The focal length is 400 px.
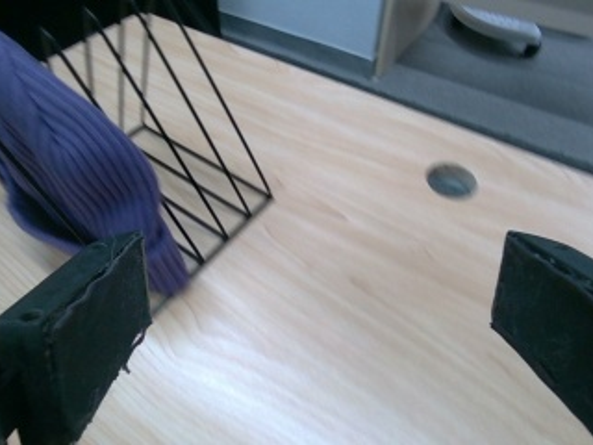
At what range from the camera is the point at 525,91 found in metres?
1.470

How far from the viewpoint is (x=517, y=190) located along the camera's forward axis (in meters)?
0.397

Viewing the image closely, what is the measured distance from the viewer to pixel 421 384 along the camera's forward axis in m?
0.285

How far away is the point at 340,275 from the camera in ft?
1.112

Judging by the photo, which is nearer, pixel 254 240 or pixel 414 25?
pixel 254 240

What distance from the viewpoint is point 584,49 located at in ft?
5.367

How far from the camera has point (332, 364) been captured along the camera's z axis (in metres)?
0.293

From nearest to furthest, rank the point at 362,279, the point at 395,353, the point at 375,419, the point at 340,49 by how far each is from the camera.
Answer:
the point at 375,419, the point at 395,353, the point at 362,279, the point at 340,49

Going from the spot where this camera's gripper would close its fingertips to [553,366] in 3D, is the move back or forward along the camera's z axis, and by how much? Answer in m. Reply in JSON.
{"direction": "back", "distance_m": 0.035}

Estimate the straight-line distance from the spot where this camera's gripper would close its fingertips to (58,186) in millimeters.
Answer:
207

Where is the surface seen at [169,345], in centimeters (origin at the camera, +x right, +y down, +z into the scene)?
(-9.6, 9.3, 30.0)

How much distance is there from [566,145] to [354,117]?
114.9 cm

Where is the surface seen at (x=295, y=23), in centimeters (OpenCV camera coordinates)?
(-0.4, -78.0, 157.0)

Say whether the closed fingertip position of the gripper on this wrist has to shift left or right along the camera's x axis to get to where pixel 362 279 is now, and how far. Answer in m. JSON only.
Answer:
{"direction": "right", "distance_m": 0.048}

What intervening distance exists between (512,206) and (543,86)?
1.397 metres

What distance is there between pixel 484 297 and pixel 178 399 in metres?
0.246

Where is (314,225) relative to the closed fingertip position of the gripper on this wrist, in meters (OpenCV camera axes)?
(0.010, -0.004, 0.258)

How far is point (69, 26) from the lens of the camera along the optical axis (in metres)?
1.504

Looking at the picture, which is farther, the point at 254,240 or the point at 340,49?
the point at 340,49

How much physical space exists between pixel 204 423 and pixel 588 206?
0.387 meters

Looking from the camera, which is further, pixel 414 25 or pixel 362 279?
pixel 414 25

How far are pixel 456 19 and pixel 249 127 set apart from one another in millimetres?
1735

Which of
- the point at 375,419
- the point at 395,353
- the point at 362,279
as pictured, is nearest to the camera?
the point at 375,419

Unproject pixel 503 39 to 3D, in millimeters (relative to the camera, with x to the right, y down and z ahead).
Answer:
(810, -716, 1588)

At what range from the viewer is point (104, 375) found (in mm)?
73

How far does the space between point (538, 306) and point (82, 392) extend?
0.282 ft

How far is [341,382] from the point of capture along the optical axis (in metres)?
0.285
